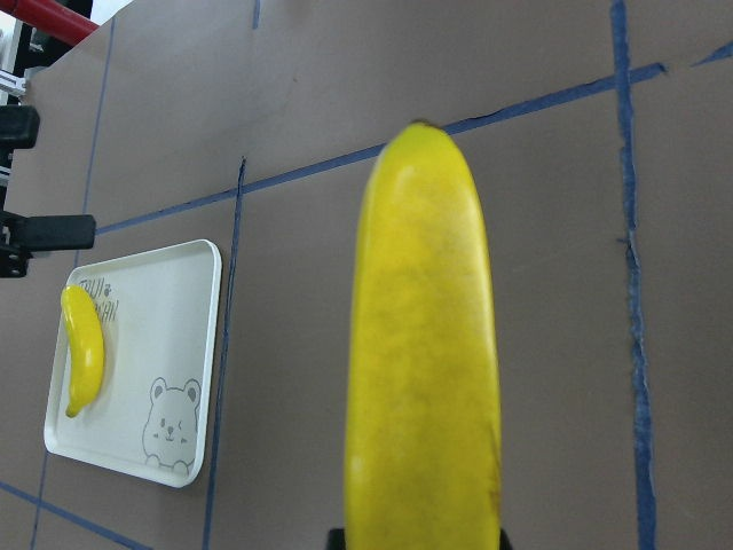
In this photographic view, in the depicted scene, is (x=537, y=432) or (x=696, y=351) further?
(x=537, y=432)

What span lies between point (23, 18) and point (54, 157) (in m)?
0.300

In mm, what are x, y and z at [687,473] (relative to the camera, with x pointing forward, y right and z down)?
(288, 175, 110)

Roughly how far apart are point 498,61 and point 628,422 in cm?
27.8

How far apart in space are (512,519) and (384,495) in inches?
10.81

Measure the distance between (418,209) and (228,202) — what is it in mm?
514

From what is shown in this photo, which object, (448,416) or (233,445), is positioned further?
(233,445)

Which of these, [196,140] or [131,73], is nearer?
[196,140]

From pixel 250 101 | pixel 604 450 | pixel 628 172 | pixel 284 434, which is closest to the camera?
pixel 604 450

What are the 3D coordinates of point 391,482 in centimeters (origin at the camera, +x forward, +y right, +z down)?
(10.9, 0.5, 4.3)

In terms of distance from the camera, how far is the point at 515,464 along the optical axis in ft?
1.139

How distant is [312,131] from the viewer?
538mm

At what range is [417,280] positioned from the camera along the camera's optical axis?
0.119 m

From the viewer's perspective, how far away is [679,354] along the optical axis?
0.301 meters

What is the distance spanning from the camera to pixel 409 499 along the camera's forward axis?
10.7 cm

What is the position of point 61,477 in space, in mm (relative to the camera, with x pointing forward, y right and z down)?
(734, -427, 284)

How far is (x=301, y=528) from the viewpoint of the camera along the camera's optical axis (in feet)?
1.480

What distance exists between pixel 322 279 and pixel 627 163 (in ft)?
0.880

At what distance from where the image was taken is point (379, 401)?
114mm

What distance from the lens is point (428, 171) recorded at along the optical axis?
5.14 inches

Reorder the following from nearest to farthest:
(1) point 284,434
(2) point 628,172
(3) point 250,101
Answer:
(2) point 628,172 → (1) point 284,434 → (3) point 250,101

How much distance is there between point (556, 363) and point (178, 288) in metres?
0.458

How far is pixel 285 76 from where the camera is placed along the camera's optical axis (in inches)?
22.92
